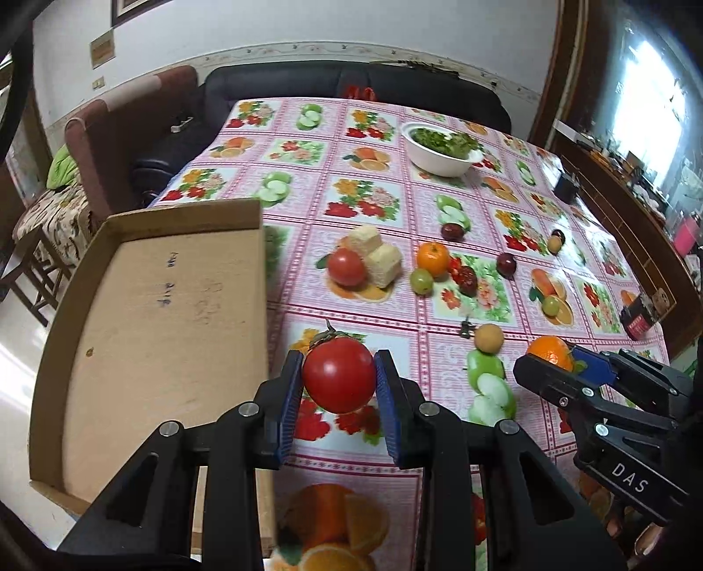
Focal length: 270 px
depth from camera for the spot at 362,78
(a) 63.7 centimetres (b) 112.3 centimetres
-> (b) 112.3 centimetres
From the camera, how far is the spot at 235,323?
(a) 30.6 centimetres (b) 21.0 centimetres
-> (b) 21.0 centimetres
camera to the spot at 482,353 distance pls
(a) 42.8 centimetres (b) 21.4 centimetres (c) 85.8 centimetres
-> (b) 21.4 centimetres
